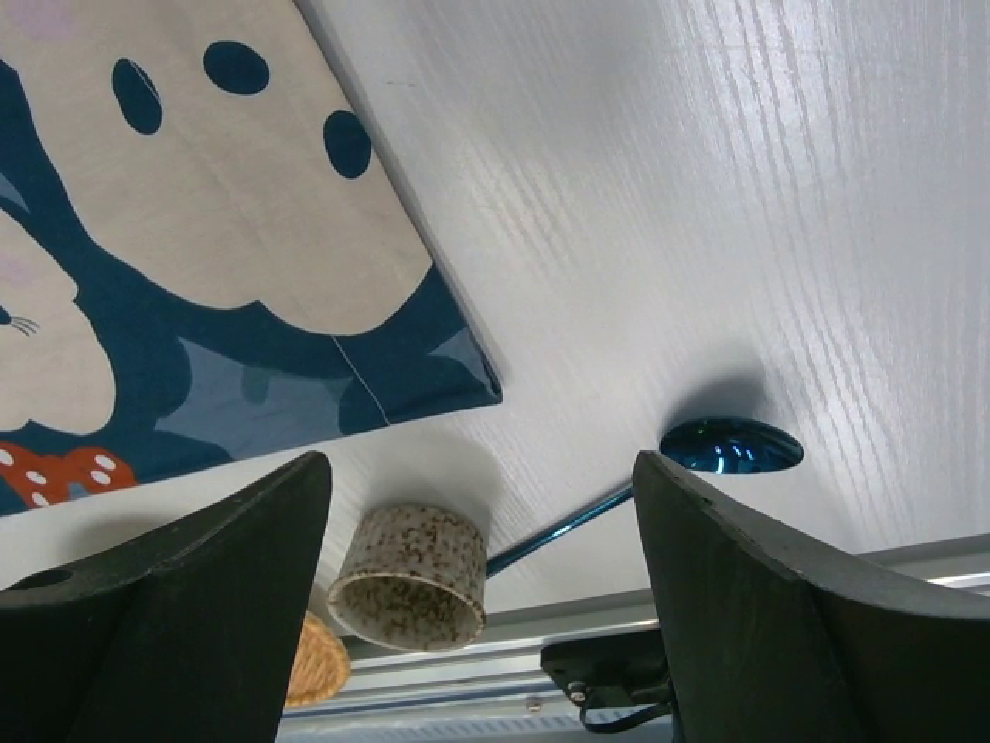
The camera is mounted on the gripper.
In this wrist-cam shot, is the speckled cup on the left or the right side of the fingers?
left
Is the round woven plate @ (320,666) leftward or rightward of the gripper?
left
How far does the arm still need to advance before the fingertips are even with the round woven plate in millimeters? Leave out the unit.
21
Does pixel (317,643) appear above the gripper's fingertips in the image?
no
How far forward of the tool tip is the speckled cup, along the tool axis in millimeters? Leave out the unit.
34
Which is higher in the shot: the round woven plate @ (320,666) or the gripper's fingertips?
the gripper's fingertips
